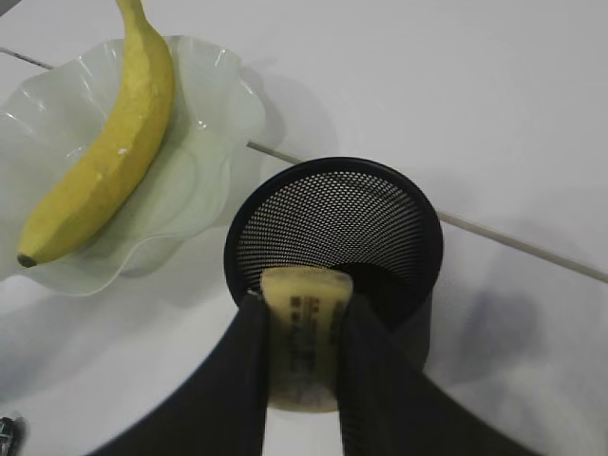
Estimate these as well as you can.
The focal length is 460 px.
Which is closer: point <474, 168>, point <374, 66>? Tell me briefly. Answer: Looks like point <474, 168>.
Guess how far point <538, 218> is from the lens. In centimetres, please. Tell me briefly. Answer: Somewhere near 27.3 cm.
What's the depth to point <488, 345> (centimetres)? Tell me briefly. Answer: Maybe 24.0 cm.
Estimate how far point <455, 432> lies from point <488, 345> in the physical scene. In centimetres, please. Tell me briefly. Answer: About 19.4 cm.
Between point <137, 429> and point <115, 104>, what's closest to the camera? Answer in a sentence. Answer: That's point <137, 429>.
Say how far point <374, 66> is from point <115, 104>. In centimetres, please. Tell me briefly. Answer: Roughly 20.4 cm.
